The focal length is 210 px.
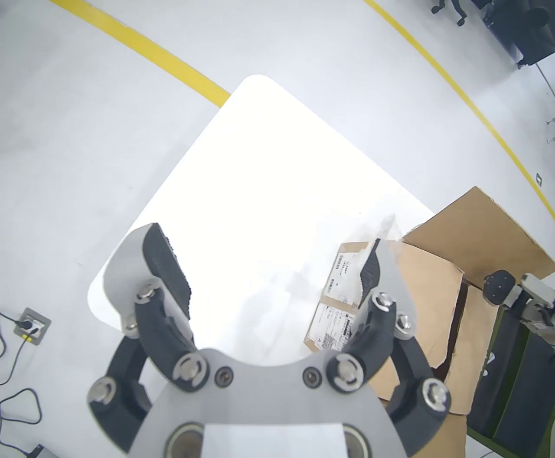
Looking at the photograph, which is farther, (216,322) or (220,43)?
(220,43)

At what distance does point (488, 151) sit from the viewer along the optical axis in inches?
67.59

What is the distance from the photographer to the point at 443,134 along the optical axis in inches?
60.53

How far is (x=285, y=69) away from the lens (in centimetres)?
116.7

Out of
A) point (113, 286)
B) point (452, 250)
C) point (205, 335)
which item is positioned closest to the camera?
point (113, 286)

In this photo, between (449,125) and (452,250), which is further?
(449,125)

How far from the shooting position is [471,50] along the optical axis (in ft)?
5.91

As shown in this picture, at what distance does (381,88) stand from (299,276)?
1.60 metres

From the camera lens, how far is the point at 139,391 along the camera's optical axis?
7.1cm

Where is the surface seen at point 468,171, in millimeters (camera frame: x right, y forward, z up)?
(1629, 1596, 488)

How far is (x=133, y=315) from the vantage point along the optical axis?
8.1cm

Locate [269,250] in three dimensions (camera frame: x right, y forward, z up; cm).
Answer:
(0.0, 43.2, -4.1)

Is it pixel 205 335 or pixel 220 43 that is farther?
pixel 220 43

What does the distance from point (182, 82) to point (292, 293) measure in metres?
1.13

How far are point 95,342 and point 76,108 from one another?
3.325ft

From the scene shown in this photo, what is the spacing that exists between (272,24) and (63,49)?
1.10 metres

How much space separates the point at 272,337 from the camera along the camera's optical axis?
421 mm

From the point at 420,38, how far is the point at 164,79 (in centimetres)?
207.2

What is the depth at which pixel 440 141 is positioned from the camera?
151.9 cm

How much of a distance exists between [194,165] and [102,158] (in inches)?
30.15

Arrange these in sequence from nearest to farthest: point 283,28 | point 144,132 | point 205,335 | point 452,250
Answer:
1. point 452,250
2. point 205,335
3. point 144,132
4. point 283,28

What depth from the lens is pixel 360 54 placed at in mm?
1346

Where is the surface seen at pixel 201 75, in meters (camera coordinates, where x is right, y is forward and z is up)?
(-0.345, 1.018, 0.793)
